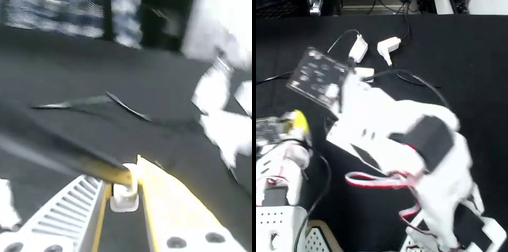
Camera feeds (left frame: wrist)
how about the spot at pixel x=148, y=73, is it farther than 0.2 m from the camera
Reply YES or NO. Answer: YES
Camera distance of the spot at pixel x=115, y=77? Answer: 0.349 m
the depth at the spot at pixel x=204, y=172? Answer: 0.257 m
